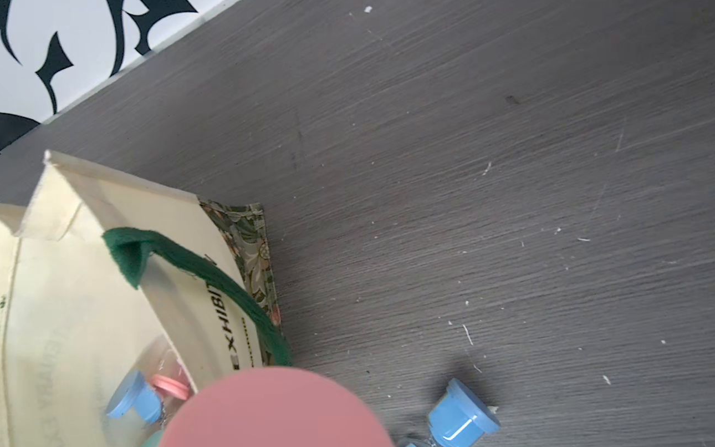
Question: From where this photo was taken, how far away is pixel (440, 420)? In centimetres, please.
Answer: 30.1 cm

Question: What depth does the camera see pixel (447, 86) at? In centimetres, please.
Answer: 39.0 cm

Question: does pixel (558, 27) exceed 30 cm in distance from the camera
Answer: yep

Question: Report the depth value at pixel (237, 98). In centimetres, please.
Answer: 46.9 cm

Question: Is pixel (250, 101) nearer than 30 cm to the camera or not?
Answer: nope

